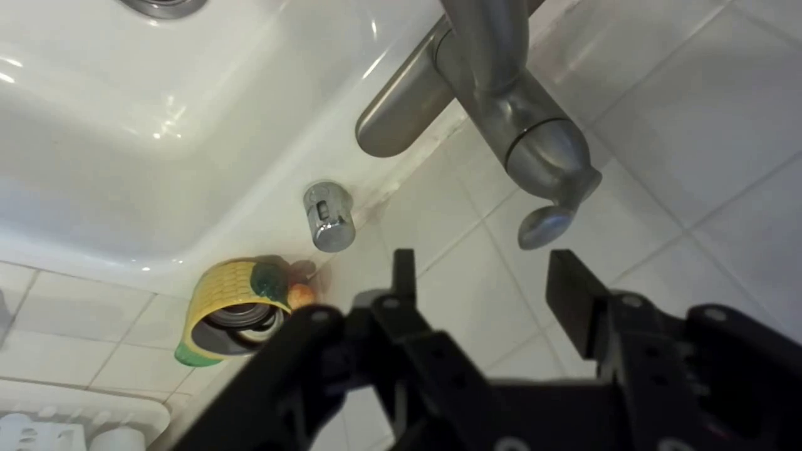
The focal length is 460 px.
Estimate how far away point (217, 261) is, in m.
0.52
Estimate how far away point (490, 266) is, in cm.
38.3
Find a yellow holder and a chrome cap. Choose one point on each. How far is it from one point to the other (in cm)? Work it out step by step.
Yellow holder: pixel (225, 301), depth ≈ 46.9 cm
Chrome cap: pixel (331, 217), depth ≈ 44.0 cm
Difference across the image ≈ 14.1 cm
Depth difference = 46.9 - 44.0 = 2.9 cm
Straight-line distance = √(difference across the image² + depth difference²) = √(14.1² + 2.9²) = 14.4 cm
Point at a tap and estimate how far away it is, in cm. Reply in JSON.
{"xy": [501, 118], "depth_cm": 29.6}
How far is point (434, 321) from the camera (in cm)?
40.9
